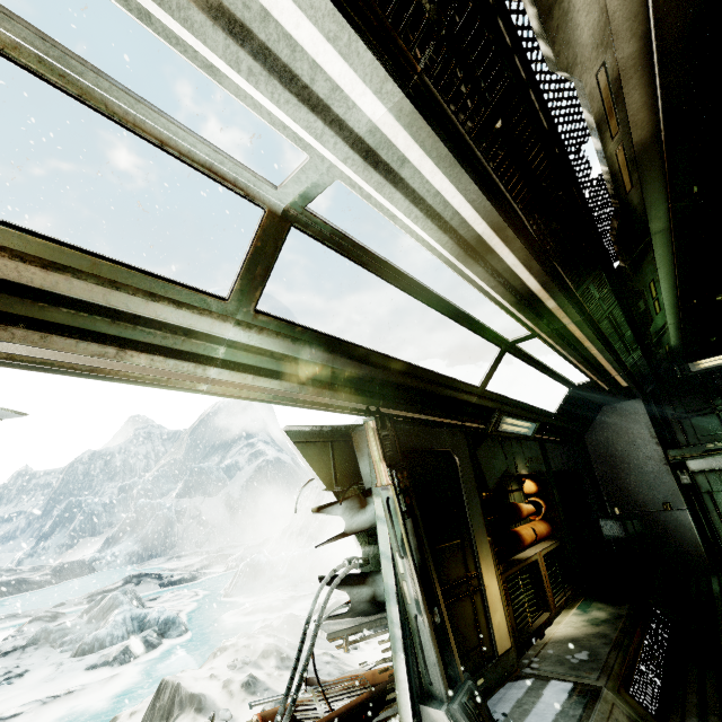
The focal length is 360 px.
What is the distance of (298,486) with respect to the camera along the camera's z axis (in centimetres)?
4978

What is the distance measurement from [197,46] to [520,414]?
20.6 ft

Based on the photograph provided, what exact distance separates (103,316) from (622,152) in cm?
376

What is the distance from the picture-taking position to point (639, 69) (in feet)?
7.55

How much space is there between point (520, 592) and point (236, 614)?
1111 centimetres

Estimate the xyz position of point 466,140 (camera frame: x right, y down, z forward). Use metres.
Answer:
(0.57, -1.20, 1.96)

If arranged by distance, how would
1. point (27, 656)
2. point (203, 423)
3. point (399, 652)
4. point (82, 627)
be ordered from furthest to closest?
point (203, 423)
point (82, 627)
point (27, 656)
point (399, 652)

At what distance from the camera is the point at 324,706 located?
3.71 meters

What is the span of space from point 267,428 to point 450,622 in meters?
69.3

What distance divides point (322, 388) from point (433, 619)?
2.16m

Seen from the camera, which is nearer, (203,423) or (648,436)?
(648,436)

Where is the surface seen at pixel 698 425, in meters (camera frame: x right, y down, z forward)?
(8.02, 1.54, 8.57)

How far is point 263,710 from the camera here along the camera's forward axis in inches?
157

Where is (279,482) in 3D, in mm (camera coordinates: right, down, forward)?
(-10960, 16251, 48375)

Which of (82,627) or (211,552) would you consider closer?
(82,627)

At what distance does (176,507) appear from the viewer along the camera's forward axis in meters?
43.5

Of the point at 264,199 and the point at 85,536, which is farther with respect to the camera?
the point at 85,536

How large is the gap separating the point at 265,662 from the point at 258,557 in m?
12.5

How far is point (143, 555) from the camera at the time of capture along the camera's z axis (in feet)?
116

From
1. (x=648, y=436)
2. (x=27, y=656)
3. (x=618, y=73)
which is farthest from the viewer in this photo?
(x=27, y=656)

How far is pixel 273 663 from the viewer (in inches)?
197

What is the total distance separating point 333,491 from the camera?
382cm

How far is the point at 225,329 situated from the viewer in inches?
90.3
